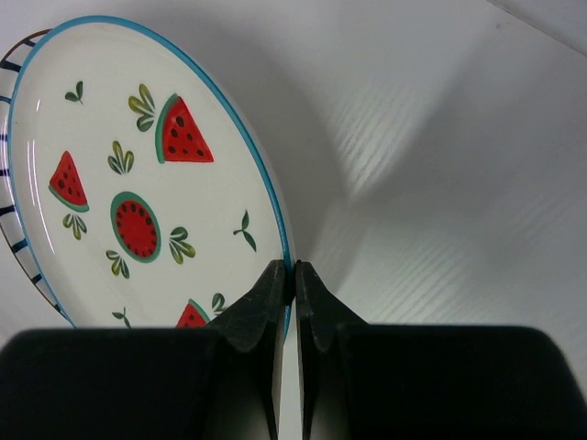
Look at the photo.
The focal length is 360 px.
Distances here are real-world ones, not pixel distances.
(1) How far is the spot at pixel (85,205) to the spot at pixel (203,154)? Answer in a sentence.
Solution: The vector from the spot at pixel (85,205) to the spot at pixel (203,154) has a length of 9.9 cm.
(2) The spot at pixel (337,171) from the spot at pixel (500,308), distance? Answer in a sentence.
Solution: The distance of the spot at pixel (337,171) from the spot at pixel (500,308) is about 9.4 cm.
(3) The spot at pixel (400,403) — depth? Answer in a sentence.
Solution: The range from the camera to the spot at pixel (400,403) is 2.9 cm.
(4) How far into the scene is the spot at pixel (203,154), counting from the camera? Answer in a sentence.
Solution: The estimated depth of the spot at pixel (203,154) from the camera is 16.6 cm.
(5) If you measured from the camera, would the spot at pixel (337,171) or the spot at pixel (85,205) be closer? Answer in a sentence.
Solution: Of the spot at pixel (337,171) and the spot at pixel (85,205), the one in front from the camera's view is the spot at pixel (337,171).
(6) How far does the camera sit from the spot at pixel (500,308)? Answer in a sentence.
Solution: In this image, the depth of the spot at pixel (500,308) is roughly 15.8 cm.
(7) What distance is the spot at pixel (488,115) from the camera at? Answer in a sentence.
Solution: From the viewpoint of this photo, the spot at pixel (488,115) is 13.7 cm away.
